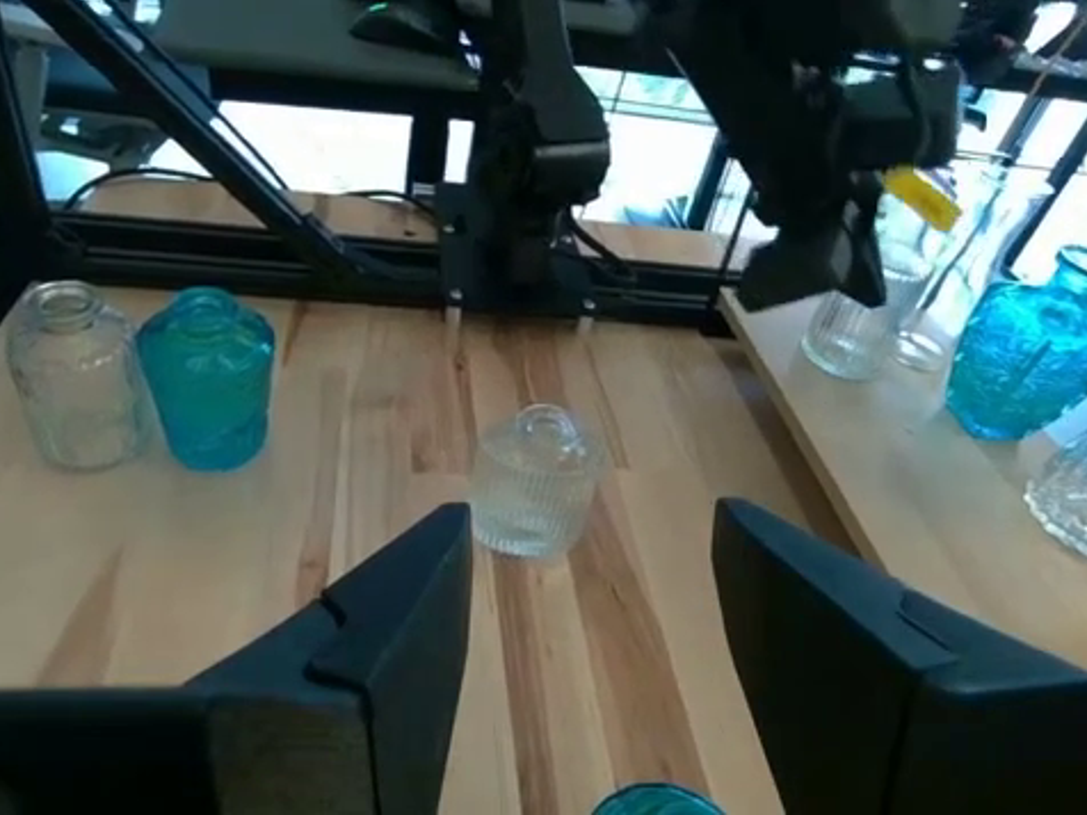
Q: How much does the blue vase at (x=204, y=343) measure along its longest side?
A: 10.3 cm.
